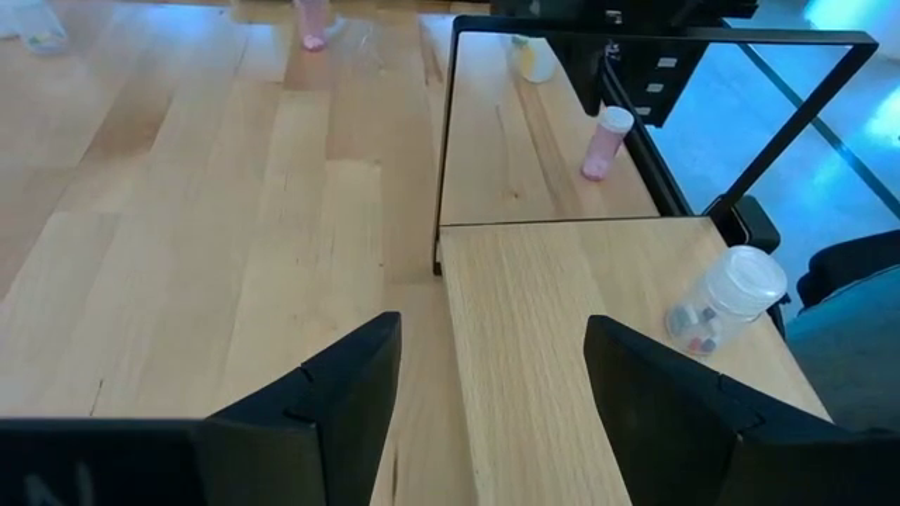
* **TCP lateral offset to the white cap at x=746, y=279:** 131 millimetres right.
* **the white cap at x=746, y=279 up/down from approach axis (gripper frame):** 29 millimetres down.
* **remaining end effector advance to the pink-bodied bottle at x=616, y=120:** 281 millimetres.
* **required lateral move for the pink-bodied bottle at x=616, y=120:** Right.
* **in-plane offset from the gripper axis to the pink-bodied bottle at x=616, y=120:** 118 millimetres right, 35 millimetres up.
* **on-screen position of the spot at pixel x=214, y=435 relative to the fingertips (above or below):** Below.
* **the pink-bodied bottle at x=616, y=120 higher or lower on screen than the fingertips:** Higher.
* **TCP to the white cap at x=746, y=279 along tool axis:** 106 millimetres.
